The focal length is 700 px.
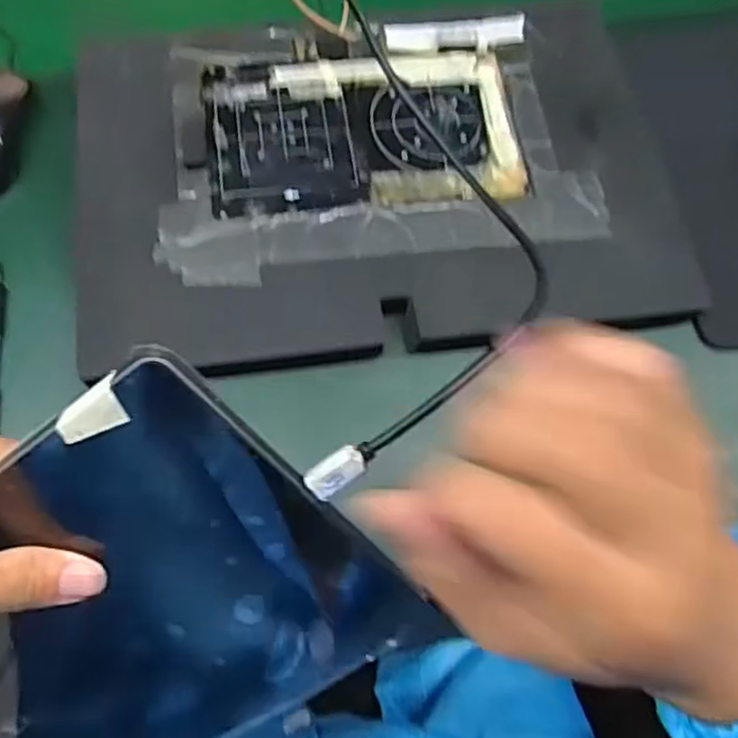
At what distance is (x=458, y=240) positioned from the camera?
0.45 metres

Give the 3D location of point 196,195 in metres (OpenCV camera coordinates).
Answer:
(-0.113, -0.114, 0.441)

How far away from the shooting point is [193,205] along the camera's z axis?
1.441ft

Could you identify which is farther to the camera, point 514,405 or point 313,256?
point 313,256

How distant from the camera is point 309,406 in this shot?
1.448 ft

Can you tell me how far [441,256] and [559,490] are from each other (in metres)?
0.26

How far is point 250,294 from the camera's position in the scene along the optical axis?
0.43m

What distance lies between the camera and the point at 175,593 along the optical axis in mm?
428

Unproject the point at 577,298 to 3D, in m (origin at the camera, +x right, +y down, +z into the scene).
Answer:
(0.127, -0.045, 0.448)

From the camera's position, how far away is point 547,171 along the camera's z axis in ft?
1.55

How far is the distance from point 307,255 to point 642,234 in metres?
0.21

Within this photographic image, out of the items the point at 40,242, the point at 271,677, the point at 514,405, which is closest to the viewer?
the point at 514,405

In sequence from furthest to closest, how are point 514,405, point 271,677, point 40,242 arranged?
point 40,242 > point 271,677 > point 514,405

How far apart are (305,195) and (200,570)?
24.2 cm

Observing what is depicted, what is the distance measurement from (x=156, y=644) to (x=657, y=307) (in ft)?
1.19

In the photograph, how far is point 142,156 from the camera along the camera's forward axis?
444 mm

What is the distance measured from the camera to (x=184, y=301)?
42.1 centimetres

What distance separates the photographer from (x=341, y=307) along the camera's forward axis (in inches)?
17.12

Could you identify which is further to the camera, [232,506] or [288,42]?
[288,42]

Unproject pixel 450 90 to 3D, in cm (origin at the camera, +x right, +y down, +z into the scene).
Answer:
(5.7, -19.7, 48.6)

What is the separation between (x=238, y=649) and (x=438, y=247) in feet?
0.88

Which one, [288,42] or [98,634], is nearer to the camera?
[98,634]

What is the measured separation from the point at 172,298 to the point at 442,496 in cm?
25.7
